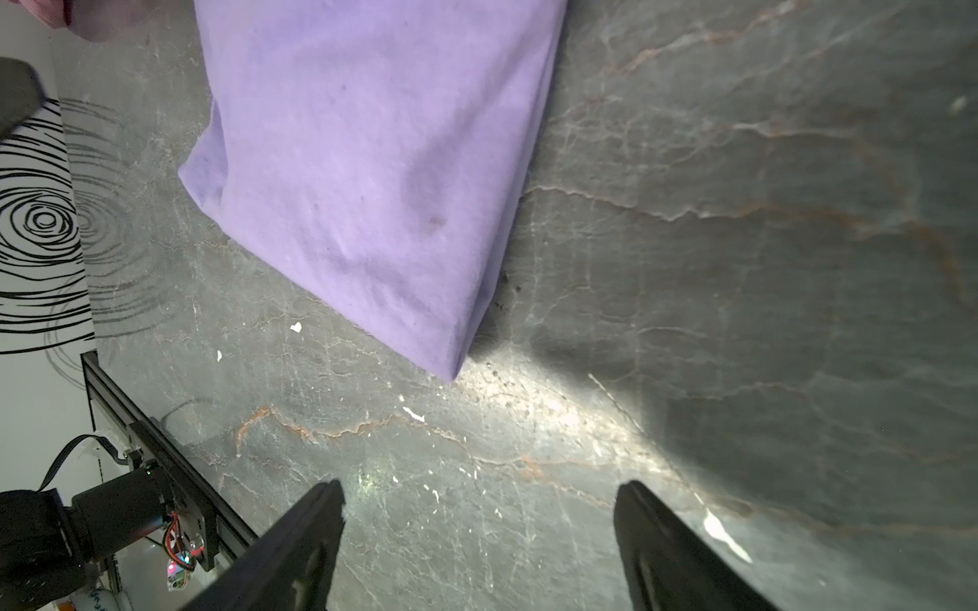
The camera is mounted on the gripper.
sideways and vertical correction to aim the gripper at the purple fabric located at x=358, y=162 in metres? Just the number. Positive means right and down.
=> [-0.045, -0.076]
